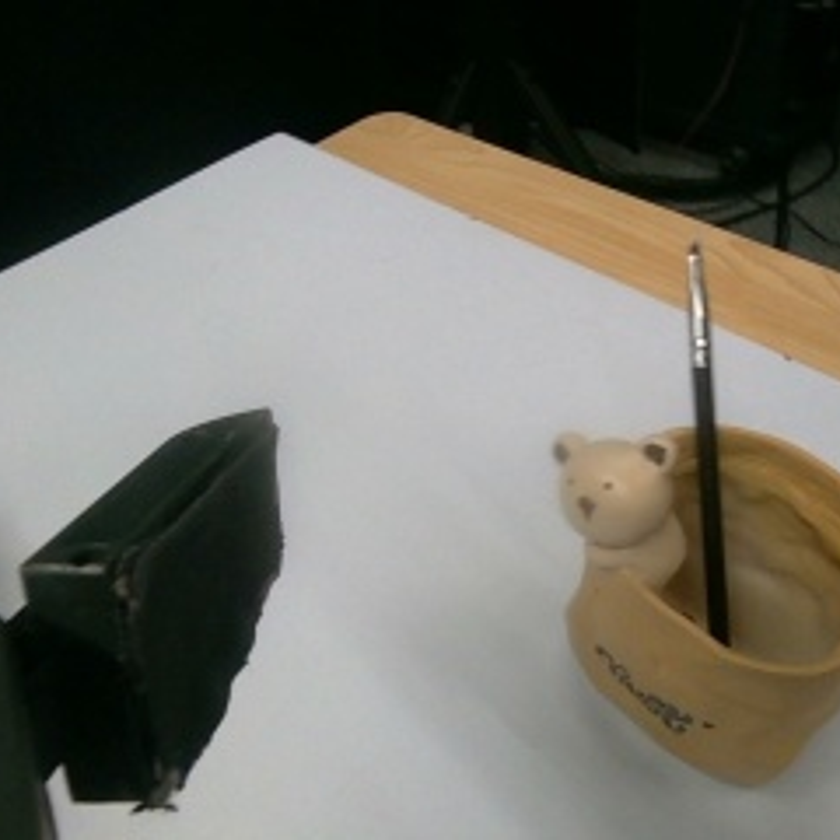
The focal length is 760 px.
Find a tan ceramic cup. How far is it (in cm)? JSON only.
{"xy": [729, 705], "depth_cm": 18.3}
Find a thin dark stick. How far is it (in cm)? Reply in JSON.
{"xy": [715, 558], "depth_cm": 21.2}
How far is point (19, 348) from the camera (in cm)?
39.6
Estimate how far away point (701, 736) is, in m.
0.20
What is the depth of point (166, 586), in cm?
6.8
